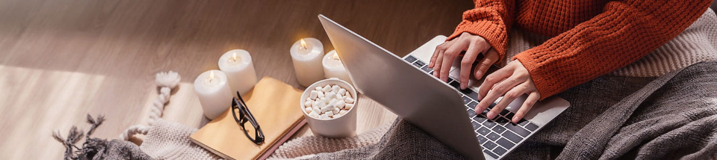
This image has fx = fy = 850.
I'd like to know which is nearer the camera: point (700,78) or the white candle at (213,93). point (700,78)
I'd like to know which is nearer the camera: the eyeglasses at (246,119) or point (46,42). eyeglasses at (246,119)
Camera-to-point (482,11) range, in m? 1.72
Give the depth of point (643,102) relative to the camera. In m, please. 1.51
Give me the direct distance from the white candle at (213,93) to the eyeglasses at (246,119). In m, please. 0.09
how far is point (482,11) from point (46,42) in real life
In m, please. 1.18
